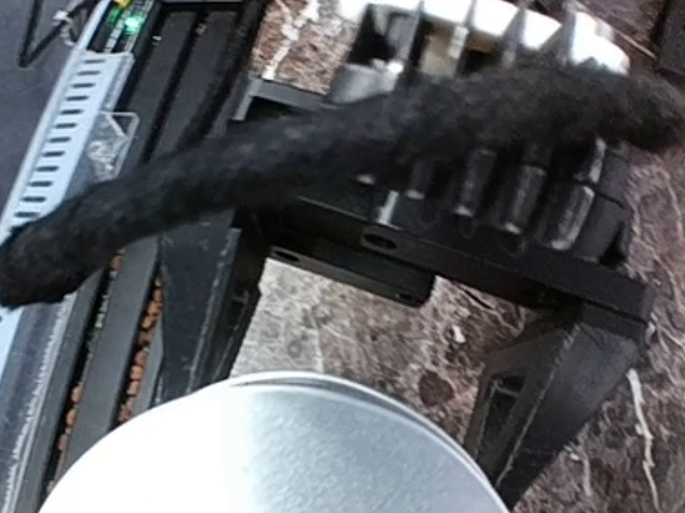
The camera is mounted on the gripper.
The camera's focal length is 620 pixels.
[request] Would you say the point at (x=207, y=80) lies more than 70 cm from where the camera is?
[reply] No
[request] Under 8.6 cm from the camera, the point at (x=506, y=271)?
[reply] No
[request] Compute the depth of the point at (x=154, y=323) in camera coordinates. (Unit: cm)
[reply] 30
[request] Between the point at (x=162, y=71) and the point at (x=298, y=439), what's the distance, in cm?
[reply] 34
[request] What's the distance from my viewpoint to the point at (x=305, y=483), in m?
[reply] 0.08
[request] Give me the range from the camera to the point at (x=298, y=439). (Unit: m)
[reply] 0.09
